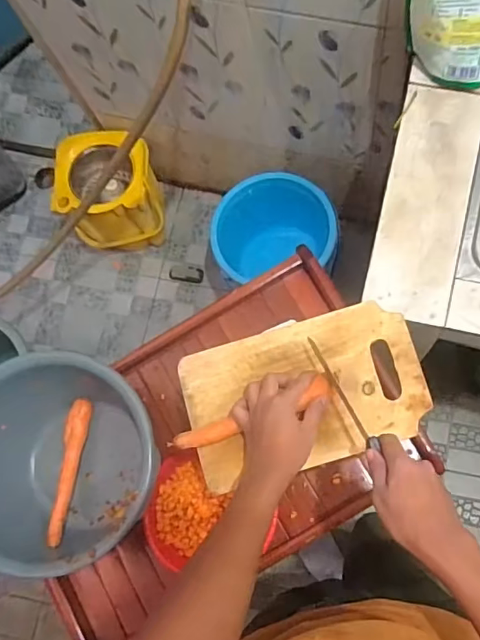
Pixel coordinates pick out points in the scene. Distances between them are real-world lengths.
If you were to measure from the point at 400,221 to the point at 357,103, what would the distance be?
41.0 cm

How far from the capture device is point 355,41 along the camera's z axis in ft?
3.10

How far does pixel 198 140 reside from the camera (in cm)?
144.4

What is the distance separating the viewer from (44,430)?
85.6 cm

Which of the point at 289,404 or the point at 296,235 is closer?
the point at 289,404

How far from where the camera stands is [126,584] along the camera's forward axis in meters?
0.77

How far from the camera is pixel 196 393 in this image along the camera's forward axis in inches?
24.96

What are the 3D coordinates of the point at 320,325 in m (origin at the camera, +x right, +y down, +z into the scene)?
(0.108, 0.014, 0.636)

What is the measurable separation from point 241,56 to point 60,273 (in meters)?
0.89

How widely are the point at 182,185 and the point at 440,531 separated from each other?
1.43 metres

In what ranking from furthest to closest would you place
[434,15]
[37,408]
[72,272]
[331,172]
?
[72,272] → [331,172] → [37,408] → [434,15]

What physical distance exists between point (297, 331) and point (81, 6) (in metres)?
0.86

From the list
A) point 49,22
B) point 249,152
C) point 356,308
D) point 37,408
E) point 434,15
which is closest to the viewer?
point 356,308

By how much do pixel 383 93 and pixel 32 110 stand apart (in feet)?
4.09

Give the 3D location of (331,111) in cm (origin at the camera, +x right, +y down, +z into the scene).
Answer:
(20.7, -42.7, 113.2)

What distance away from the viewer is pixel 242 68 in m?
1.11

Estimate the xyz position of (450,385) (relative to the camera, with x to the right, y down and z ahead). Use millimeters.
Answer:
(584, 188, 1292)

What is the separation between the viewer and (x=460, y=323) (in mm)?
723

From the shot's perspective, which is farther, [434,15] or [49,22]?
[49,22]

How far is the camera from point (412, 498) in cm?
42.4

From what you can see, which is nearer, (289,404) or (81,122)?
(289,404)

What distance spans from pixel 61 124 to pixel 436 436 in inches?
60.31

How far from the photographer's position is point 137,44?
1.17m
